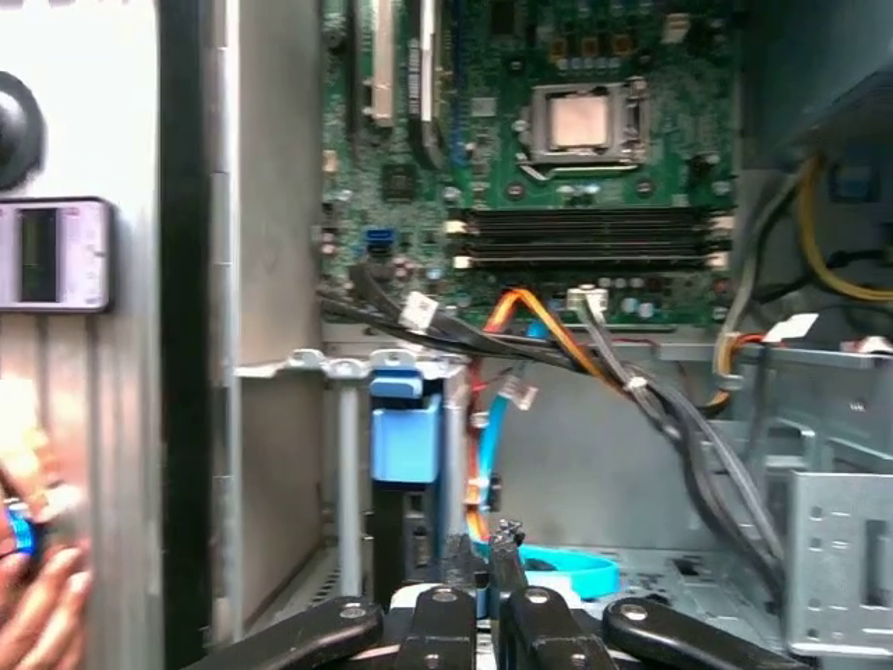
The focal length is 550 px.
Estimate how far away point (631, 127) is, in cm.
32.0
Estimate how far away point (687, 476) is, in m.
0.24
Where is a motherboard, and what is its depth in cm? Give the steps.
Location: (537, 145)
Opposite edges: (323, 158), (736, 166)
Apparent size = sqrt((736 - 323)^2 + (166 - 158)^2) = 413 px
Real size ≈ 24.6 cm
Depth = focal length * real size / apparent size = 550 * 24.6 / 413 = 32.8 cm
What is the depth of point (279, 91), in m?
0.29
